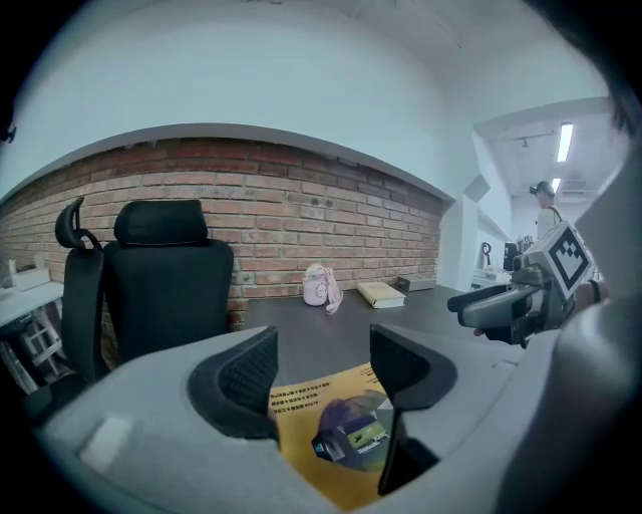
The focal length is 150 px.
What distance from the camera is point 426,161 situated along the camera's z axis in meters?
0.754

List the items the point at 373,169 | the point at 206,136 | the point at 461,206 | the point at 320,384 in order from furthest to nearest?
the point at 461,206, the point at 373,169, the point at 206,136, the point at 320,384

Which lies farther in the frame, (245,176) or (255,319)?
(245,176)

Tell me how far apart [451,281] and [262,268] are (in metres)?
1.378

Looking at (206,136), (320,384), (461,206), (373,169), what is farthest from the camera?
(461,206)

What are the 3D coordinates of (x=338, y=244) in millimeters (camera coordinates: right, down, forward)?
(71, -49, 742)

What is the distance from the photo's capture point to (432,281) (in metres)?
0.839

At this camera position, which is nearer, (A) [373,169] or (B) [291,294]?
(B) [291,294]

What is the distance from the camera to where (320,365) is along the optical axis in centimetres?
29.6

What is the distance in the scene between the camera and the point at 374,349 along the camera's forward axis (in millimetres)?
81

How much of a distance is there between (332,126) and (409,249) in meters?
0.865

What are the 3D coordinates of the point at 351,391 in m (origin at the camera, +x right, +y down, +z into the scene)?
(0.053, 0.262, 0.229)

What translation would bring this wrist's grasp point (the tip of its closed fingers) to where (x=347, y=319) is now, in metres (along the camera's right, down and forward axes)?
(0.075, 0.179, 0.398)

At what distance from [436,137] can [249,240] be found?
55.88 inches

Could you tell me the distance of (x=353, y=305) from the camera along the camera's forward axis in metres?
0.620

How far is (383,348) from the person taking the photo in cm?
7.1

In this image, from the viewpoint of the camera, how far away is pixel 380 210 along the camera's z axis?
82.2 cm

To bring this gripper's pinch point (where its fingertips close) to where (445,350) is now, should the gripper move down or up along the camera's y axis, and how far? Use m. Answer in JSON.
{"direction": "up", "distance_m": 0.017}

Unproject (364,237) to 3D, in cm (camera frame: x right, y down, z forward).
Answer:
(21.9, -9.1, 79.9)

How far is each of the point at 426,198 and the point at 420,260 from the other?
18.99 inches

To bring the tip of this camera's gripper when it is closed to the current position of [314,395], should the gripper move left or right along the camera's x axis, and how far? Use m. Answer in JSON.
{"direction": "left", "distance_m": 0.026}

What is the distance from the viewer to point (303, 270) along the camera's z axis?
2.258 feet

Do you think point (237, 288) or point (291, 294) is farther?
point (291, 294)

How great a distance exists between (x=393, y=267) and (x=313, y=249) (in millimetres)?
550

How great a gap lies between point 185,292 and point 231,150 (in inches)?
22.88

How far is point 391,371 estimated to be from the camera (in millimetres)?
62

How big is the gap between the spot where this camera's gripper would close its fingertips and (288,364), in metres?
0.281
